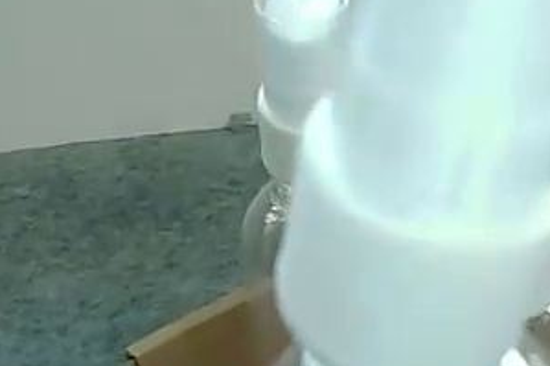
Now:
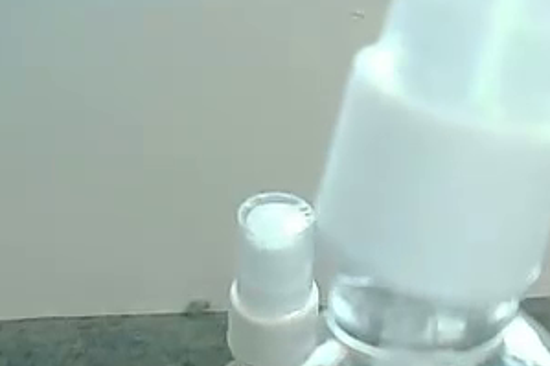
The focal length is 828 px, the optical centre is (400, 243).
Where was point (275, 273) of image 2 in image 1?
[304, 69]
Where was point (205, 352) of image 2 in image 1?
[250, 168]
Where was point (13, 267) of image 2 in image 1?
[40, 90]
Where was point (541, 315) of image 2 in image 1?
out of view
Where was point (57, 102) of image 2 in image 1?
out of view
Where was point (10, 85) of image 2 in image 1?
out of view
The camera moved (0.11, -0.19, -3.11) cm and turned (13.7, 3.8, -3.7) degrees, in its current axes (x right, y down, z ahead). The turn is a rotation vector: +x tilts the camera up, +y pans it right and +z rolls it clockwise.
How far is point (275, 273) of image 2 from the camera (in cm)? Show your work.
Match in image 1: (304, 69)
Lens distortion: small
Corrected for the turn = (304, 69) rotated by (-13.7, -3.8, 3.7) degrees = (255, 261)
Disparity in x = 255 - 275 = -20 px
Pixels from centre = 255 - 400 = -145 px
Depth = (focal length × move right - pixels from centre × move ahead) / disparity = (828 × 0.11 - (-145) × (-3.11)) / (-20) = (91.08 - 450.95) / (-20) = -359.87 / (-20) = 18.0 cm
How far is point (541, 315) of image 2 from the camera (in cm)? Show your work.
Match in image 1: out of view, so can't triangulate
Depth by eye ≈ 44.0 cm
